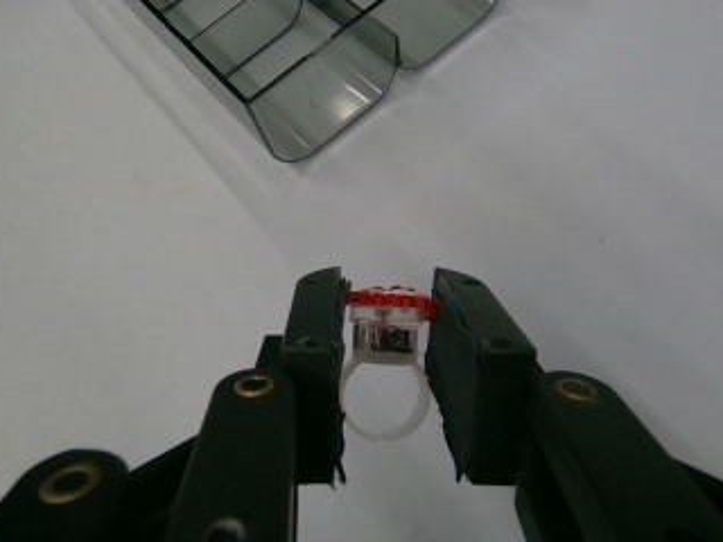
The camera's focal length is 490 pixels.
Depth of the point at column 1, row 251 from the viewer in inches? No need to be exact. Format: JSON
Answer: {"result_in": 8}
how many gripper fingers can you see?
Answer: two
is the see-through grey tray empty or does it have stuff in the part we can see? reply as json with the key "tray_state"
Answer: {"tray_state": "empty"}
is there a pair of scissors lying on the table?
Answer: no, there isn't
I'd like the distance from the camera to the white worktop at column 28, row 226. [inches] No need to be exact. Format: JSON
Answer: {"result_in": 8}
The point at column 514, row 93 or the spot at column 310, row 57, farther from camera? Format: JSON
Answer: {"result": "point at column 514, row 93"}
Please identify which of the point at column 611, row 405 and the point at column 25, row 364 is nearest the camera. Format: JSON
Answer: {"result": "point at column 611, row 405"}
